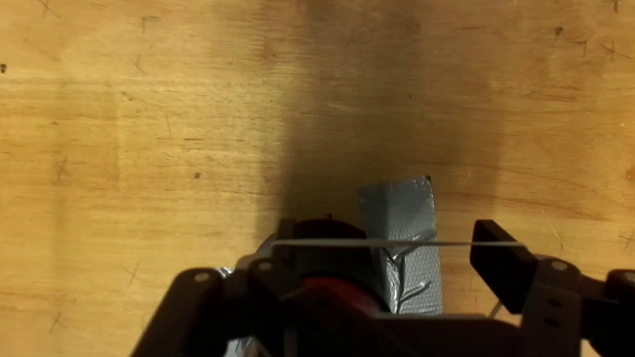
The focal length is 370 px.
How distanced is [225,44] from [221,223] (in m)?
0.115

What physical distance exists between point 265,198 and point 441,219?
0.117 meters

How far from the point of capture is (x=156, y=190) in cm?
24.4

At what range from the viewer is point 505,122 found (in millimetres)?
236

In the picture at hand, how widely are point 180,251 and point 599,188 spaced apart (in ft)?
0.908

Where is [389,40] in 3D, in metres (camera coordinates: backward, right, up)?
(-0.231, 0.045, 0.086)

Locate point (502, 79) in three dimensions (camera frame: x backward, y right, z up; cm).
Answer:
(-23.3, 11.6, 6.2)

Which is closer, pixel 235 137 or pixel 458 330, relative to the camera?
pixel 458 330

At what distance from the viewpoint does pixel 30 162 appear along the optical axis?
24.3 centimetres

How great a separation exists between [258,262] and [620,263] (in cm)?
25.5

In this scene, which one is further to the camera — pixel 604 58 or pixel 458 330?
pixel 604 58

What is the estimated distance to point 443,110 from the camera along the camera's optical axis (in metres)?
0.236

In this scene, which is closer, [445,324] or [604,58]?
[445,324]

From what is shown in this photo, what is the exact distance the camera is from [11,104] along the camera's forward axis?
23.9cm

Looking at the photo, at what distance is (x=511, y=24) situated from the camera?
0.750 feet

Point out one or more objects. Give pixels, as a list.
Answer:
- thin pale rubber band (325, 243)

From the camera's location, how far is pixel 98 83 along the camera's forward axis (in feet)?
0.777

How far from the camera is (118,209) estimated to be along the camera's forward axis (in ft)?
0.806
